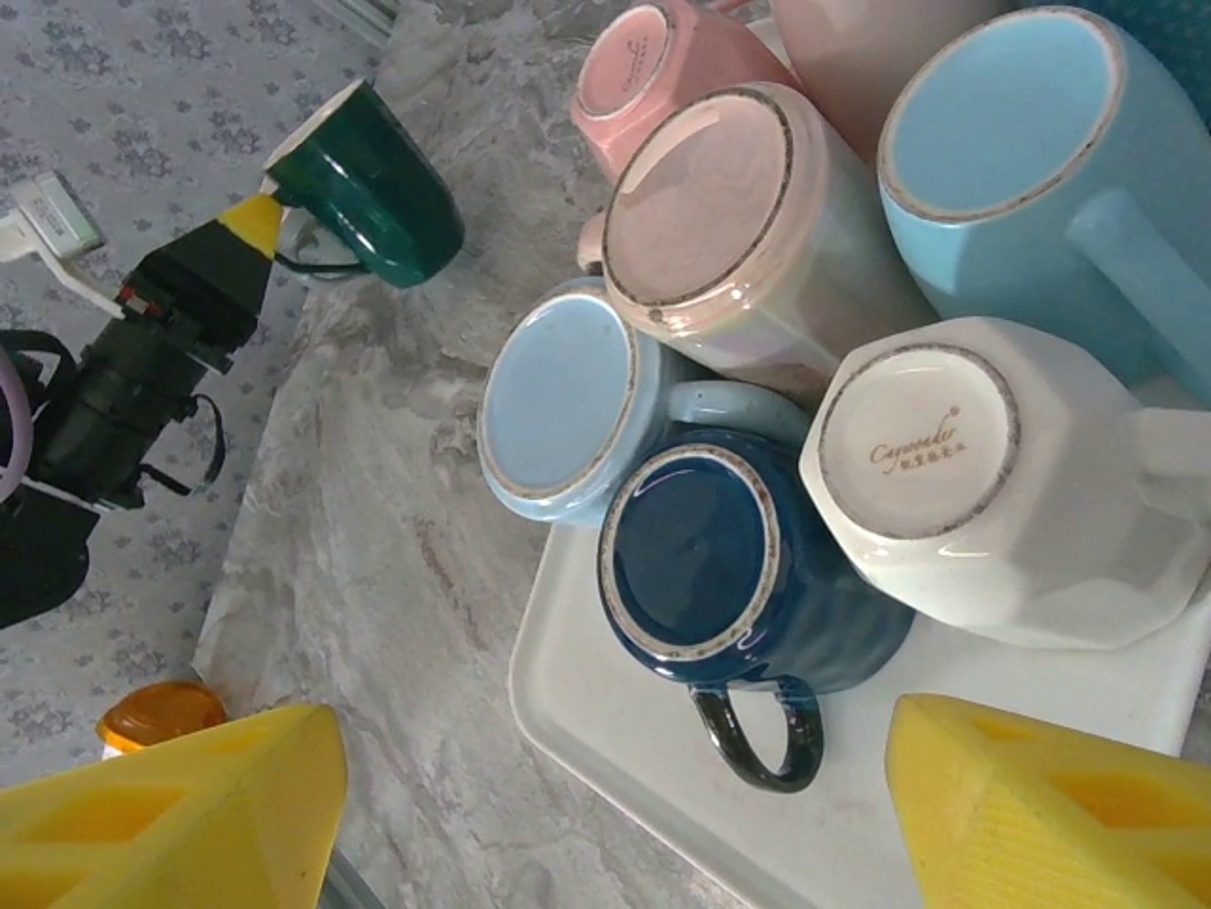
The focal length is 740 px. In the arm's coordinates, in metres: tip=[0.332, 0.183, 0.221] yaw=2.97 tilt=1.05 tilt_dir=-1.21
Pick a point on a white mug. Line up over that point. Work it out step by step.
White mug: at (947, 464)
Where the gripper would land: (1038, 743)
Offset right in the picture ≈ 0.022 m (as if seen from straight overhead; perspective puts the point's pixel left of the landing spot)
Offset up in the picture ≈ 0.057 m
Picture right, in the arm's axes = (cos(yaw), sin(yaw)) = (cos(2.97), sin(2.97)) = (-0.985, 0.171)
Picture up, in the arm's axes = (-sin(yaw), cos(yaw)) = (-0.171, -0.985)
Move = offset right × picture right + offset up × picture up = 0.022 × (-0.985, 0.171) + 0.057 × (-0.171, -0.985) = (-0.031, -0.052) m
Goal = tip + move = (0.332, 0.183) + (-0.031, -0.052) = (0.301, 0.131) m
Distance to move = √((-0.031)² + (-0.052)²) = 0.061 m
Lined up already (within 0.02 m)? 0.061 ≥ 0.02, so no
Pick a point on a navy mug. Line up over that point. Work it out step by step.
Navy mug: at (701, 559)
Where the gripper would land: (1038, 743)
Offset right in the picture ≈ -0.065 m
Offset up in the picture ≈ 0.057 m
Picture right, in the arm's axes = (cos(yaw), sin(yaw)) = (cos(2.97), sin(2.97)) = (-0.985, 0.171)
Picture up, in the arm's axes = (-sin(yaw), cos(yaw)) = (-0.171, -0.985)
Move = offset right × picture right + offset up × picture up = -0.065 × (-0.985, 0.171) + 0.057 × (-0.171, -0.985) = (0.054, -0.067) m
Goal = tip + move = (0.332, 0.183) + (0.054, -0.067) = (0.386, 0.116) m
Distance to move = √(0.054² + (-0.067)²) = 0.086 m
Lined up already (within 0.02 m)? 0.086 ≥ 0.02, so no
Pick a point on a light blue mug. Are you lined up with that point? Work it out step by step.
Light blue mug: at (559, 408)
Where the gripper would land: (1038, 743)
Offset right in the picture ≈ -0.125 m
Offset up in the picture ≈ 0.131 m
Picture right, in the arm's axes = (cos(yaw), sin(yaw)) = (cos(2.97), sin(2.97)) = (-0.985, 0.171)
Picture up, in the arm's axes = (-sin(yaw), cos(yaw)) = (-0.171, -0.985)
Move = offset right × picture right + offset up × picture up = -0.125 × (-0.985, 0.171) + 0.131 × (-0.171, -0.985) = (0.101, -0.150) m
Goal = tip + move = (0.332, 0.183) + (0.101, -0.150) = (0.433, 0.033) m
Distance to move = √(0.101² + (-0.150)²) = 0.181 m
Lined up (within 0.02 m)? 0.181 ≥ 0.02, so no
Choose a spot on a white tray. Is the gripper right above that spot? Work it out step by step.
White tray: at (625, 730)
Where the gripper would land: (1038, 743)
Offset right in the picture ≈ -0.173 m
Offset up in the picture ≈ 0.013 m
Picture right, in the arm's axes = (cos(yaw), sin(yaw)) = (cos(2.97), sin(2.97)) = (-0.985, 0.171)
Picture up, in the arm's axes = (-sin(yaw), cos(yaw)) = (-0.171, -0.985)
Move = offset right × picture right + offset up × picture up = -0.173 × (-0.985, 0.171) + 0.013 × (-0.171, -0.985) = (0.168, -0.042) m
Goal = tip + move = (0.332, 0.183) + (0.168, -0.042) = (0.500, 0.141) m
Distance to move = √(0.168² + (-0.042)²) = 0.173 m
Lined up (within 0.02 m)? 0.173 ≥ 0.02, so no
